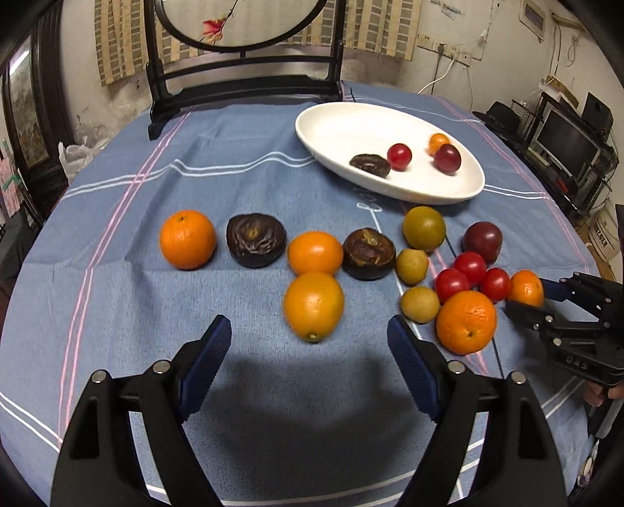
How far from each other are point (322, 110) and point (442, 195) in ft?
0.735

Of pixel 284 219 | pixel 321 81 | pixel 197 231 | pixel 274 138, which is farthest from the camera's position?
pixel 321 81

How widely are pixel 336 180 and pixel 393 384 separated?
0.641 feet

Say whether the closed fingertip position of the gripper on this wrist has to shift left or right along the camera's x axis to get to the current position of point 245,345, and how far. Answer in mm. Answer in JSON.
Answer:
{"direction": "left", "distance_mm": 39}

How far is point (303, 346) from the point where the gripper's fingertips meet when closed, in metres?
0.024

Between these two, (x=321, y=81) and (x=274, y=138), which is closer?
(x=274, y=138)

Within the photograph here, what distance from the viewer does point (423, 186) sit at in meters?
0.247

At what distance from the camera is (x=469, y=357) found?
0.137 m

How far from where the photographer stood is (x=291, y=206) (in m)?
0.216

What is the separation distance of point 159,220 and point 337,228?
167mm

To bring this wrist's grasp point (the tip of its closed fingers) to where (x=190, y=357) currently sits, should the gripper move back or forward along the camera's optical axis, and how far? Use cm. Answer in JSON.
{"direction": "back", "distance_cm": 5.6}

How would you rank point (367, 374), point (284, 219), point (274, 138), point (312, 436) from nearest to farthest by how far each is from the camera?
point (312, 436) → point (367, 374) → point (284, 219) → point (274, 138)

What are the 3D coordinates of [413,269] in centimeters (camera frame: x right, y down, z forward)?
(7.6, 0.9, 16.2)

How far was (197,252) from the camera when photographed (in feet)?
0.519

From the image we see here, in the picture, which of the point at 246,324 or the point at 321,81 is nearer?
the point at 246,324

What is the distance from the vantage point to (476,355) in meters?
0.138

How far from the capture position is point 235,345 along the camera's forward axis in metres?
0.139

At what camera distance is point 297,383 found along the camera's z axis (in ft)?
0.419

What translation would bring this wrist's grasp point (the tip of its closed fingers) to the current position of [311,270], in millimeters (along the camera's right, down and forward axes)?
(2, -26, 24)

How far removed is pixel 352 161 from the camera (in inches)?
8.98

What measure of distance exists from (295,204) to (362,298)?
0.106 metres

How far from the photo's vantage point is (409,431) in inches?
4.24

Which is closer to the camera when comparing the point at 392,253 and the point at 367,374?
the point at 367,374

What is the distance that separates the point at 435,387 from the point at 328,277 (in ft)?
0.286

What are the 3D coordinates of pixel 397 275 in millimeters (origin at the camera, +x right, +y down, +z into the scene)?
(70, 15, 179)

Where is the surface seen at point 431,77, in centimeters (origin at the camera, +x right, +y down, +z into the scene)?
(61.9, -90.3, 83.1)

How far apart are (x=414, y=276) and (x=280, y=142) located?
0.230m
